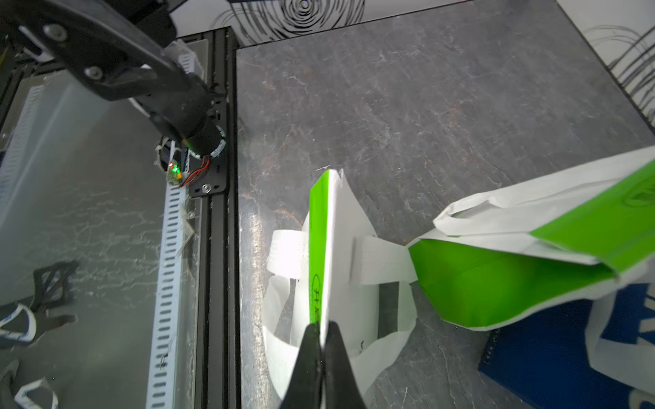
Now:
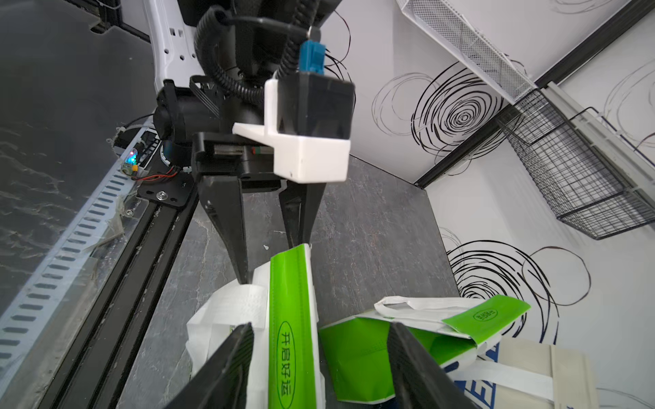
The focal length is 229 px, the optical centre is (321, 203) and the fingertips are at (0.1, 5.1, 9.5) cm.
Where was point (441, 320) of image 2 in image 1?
[535, 228]
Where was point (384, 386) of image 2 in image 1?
[483, 312]
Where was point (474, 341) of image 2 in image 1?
[609, 267]
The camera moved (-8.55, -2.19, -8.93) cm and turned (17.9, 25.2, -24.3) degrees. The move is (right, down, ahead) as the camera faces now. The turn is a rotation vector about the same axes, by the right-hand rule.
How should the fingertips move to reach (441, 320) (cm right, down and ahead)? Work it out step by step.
Match in image 1: (535, 228)
Lens distortion: small
With the camera's turn undone = (535, 228) rotated by (-17.9, -25.2, 24.3) degrees = (374, 348)
Shift in x = 374 - 441 = -67 px
Pixels from centre = 374 - 321 = 53 px
Depth = (focal length · move right - pixels from centre · move ahead) / shift = (229 · (-8.55) - 53 · (-8.93)) / (-67) = (-1957.95 - (-473.29)) / (-67) = -1484.66 / (-67) = 22.2 cm
Right of the camera ≈ 11.7 cm
Down from the camera ≈ 10.5 cm
From the fingertips = (right, down, depth) - fingertips = (11.7, 10.5, 22.2) - (0.1, 5.1, 9.5) = (11.6, 5.4, 12.7) cm
Would closing now pinch that exact spot? no
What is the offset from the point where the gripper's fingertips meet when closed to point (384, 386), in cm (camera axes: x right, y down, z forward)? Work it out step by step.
Match in image 1: (483, 312)
Lens distortion: small
With the camera's turn undone = (483, 312) rotated by (-17.9, -25.2, 24.3) degrees = (310, 435)
Shift in x = 310 - 384 = -74 px
Pixels from centre = 310 - 321 = -11 px
Depth = (focal length · move right - pixels from centre · move ahead) / shift = (229 · (-8.55) - (-11) · (-8.93)) / (-74) = (-1957.95 - 98.23) / (-74) = -2056.18 / (-74) = 27.8 cm
Right of the camera ≈ 7.8 cm
Down from the camera ≈ 20.7 cm
From the fingertips = (right, down, depth) - fingertips = (7.8, 20.7, 27.8) - (0.1, 5.1, 9.5) = (7.7, 15.6, 18.3) cm
Would closing now pinch that exact spot? no
